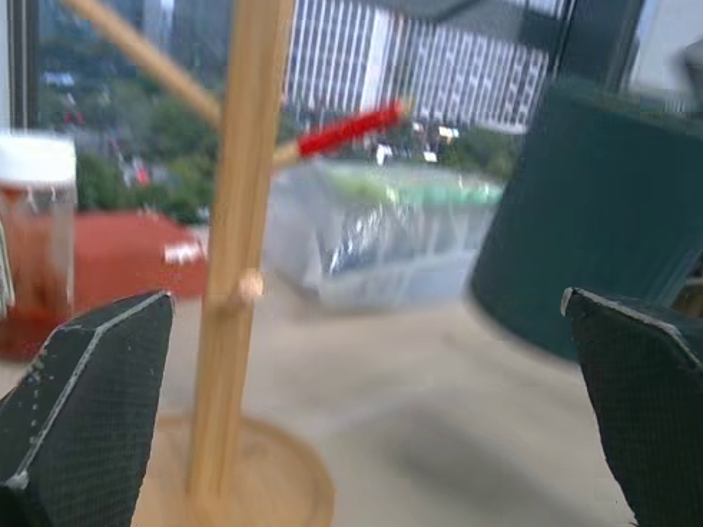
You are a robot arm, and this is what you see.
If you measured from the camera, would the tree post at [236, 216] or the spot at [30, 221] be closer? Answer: tree post at [236, 216]
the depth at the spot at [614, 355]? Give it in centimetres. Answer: 8.6
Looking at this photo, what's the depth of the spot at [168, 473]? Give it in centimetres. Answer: 27.4
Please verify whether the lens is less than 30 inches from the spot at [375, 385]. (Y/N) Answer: Y
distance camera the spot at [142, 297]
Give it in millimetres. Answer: 90
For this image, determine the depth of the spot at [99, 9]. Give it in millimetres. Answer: 190
